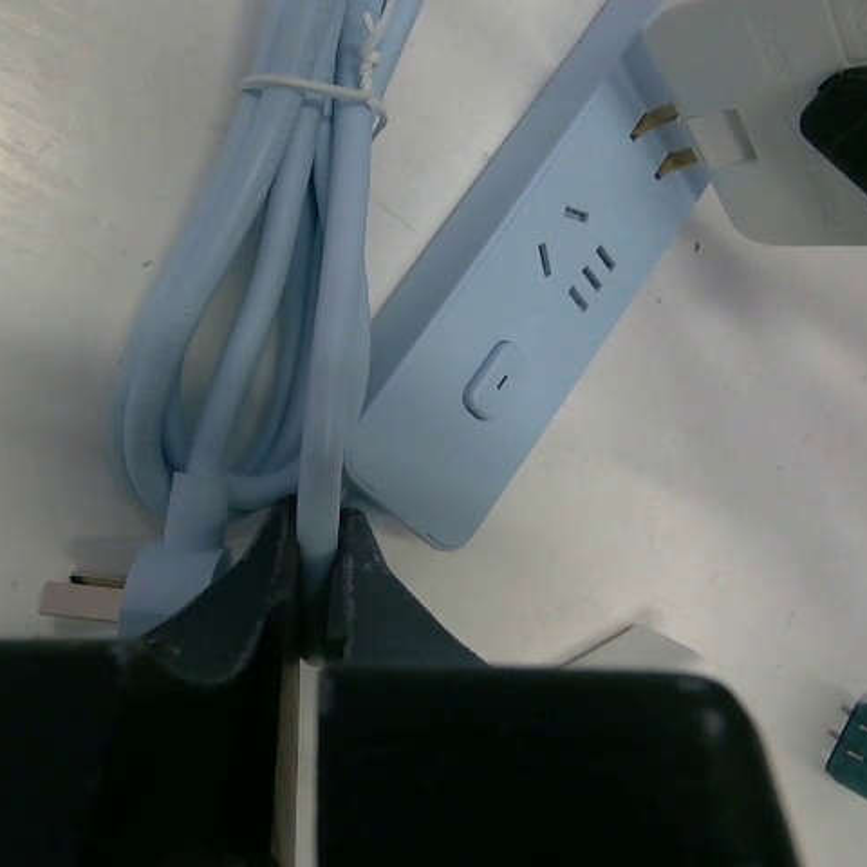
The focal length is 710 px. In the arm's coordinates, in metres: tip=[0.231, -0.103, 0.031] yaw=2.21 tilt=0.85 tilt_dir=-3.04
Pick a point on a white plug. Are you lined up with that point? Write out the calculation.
White plug: at (745, 64)
Going straight down, the gripper lands at: (283, 497)
Gap right in the picture ≈ 0.066 m
Gap up in the picture ≈ 0.090 m
Picture right, in the arm's axes = (cos(yaw), sin(yaw)) = (cos(2.21), sin(2.21)) = (-0.597, 0.803)
Picture up, in the arm's axes = (-sin(yaw), cos(yaw)) = (-0.803, -0.597)
Move = gap right × picture right + gap up × picture up = 0.066 × (-0.597, 0.803) + 0.090 × (-0.803, -0.597) = (-0.112, -0.001) m
Target = tip + move = (0.231, -0.103) + (-0.112, -0.001) = (0.119, -0.104) m
Distance to move = √((-0.112)² + (-0.001)²) = 0.112 m
Lined up (within 0.02 m)? 0.112 ≥ 0.02, so no
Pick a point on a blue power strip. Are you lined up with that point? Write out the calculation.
Blue power strip: at (508, 306)
Going straight down, the gripper lands at: (283, 497)
Gap right in the picture ≈ 0.041 m
Gap up in the picture ≈ 0.045 m
Picture right, in the arm's axes = (cos(yaw), sin(yaw)) = (cos(2.21), sin(2.21)) = (-0.597, 0.803)
Picture up, in the arm's axes = (-sin(yaw), cos(yaw)) = (-0.803, -0.597)
Move = gap right × picture right + gap up × picture up = 0.041 × (-0.597, 0.803) + 0.045 × (-0.803, -0.597) = (-0.061, 0.006) m
Target = tip + move = (0.231, -0.103) + (-0.061, 0.006) = (0.170, -0.097) m
Distance to move = √((-0.061)² + 0.006²) = 0.061 m
Lined up (within 0.02 m)? 0.061 ≥ 0.02, so no
